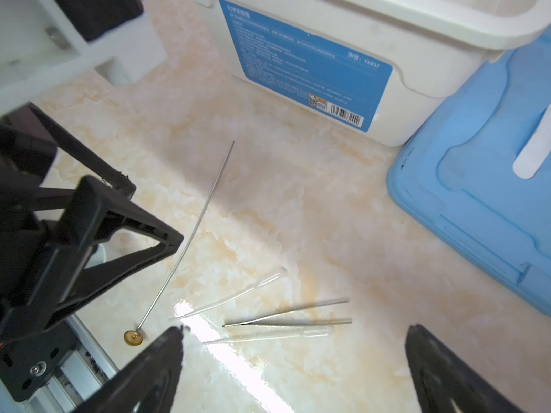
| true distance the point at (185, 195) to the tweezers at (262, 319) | 174 mm |
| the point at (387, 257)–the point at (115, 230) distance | 253 mm |
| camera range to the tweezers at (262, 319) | 258 mm |
